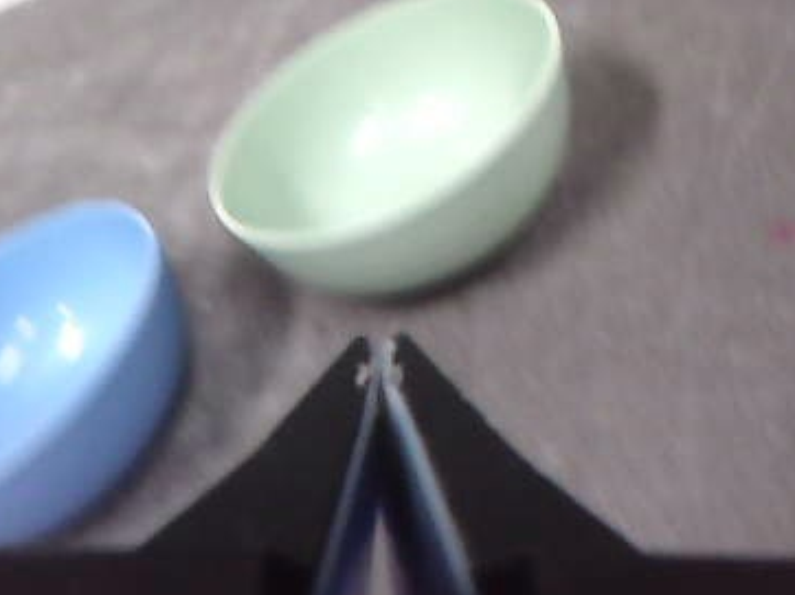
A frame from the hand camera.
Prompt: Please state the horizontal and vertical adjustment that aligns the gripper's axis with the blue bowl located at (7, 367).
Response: left 15.1 centimeters, then down 14.8 centimeters

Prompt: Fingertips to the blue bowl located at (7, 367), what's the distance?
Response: ~31.3 centimeters

